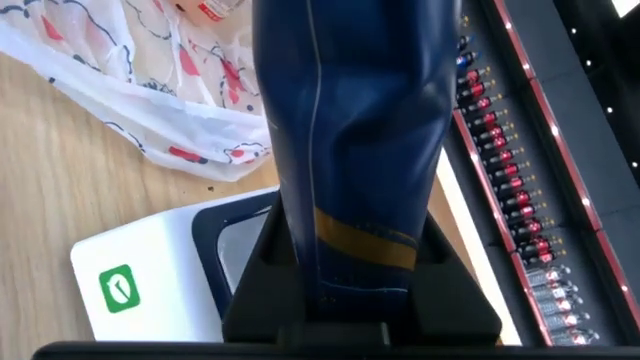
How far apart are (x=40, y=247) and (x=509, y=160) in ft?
6.879

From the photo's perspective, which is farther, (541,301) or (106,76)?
(541,301)

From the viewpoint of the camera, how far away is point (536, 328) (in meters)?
1.785

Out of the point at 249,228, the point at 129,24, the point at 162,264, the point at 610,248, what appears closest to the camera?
the point at 162,264

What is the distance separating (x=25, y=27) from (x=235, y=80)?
0.700ft

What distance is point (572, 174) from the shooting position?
172.2cm

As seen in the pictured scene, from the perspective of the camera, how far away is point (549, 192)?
182.4cm

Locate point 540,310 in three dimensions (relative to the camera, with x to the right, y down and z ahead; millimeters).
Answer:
(1205, 705, 1763)

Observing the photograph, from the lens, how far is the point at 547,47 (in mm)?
1904

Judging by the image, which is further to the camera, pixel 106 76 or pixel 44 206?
pixel 106 76

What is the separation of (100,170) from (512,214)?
2.046 meters

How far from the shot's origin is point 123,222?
7.19 inches

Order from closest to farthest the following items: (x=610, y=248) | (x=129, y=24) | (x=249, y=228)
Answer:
(x=249, y=228) < (x=129, y=24) < (x=610, y=248)

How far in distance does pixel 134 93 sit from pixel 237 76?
7.15 inches

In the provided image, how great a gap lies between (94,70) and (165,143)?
55mm

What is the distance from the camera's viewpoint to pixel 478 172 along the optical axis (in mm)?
1872

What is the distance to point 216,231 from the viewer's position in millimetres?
157

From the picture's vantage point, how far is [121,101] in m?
0.189

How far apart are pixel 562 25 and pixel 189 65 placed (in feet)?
7.815

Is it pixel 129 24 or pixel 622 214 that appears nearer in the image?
pixel 129 24

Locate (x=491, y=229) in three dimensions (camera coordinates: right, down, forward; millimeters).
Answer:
(994, 281, 1872)

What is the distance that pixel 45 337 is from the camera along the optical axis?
0.135m

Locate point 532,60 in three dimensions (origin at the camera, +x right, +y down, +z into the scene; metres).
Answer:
(1.258, -0.707, 1.907)
